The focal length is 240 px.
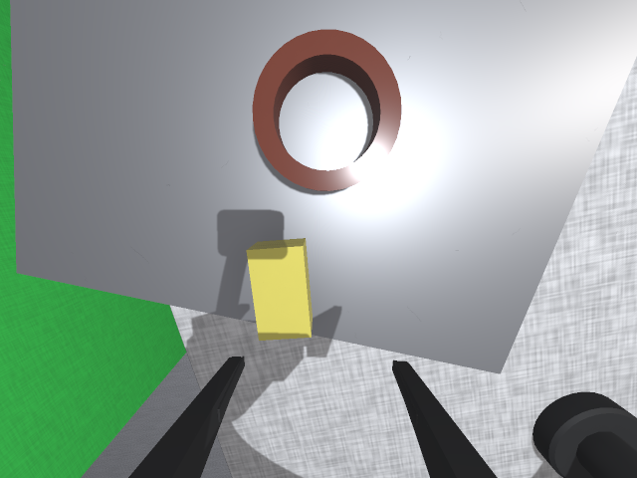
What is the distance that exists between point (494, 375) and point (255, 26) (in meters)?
0.374

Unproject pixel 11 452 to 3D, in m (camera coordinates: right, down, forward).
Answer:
(-0.427, 0.297, 0.328)

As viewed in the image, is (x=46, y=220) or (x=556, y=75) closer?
(x=556, y=75)

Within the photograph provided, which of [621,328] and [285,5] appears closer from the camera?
[285,5]

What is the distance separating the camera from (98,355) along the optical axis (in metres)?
0.464

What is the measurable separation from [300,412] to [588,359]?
11.39 inches

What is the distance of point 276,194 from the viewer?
7.93 inches

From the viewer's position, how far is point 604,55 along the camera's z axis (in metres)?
0.179

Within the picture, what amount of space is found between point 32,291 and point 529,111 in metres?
0.691

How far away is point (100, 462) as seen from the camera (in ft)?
3.864

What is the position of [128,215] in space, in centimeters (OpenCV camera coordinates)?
(-16.6, -2.0, 20.6)

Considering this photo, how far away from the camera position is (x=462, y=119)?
0.189m

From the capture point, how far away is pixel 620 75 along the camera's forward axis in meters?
0.182

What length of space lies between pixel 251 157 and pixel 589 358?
0.369 metres

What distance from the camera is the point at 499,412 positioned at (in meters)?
0.242

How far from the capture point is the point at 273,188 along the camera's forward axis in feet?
0.658

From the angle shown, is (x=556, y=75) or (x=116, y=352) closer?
(x=556, y=75)
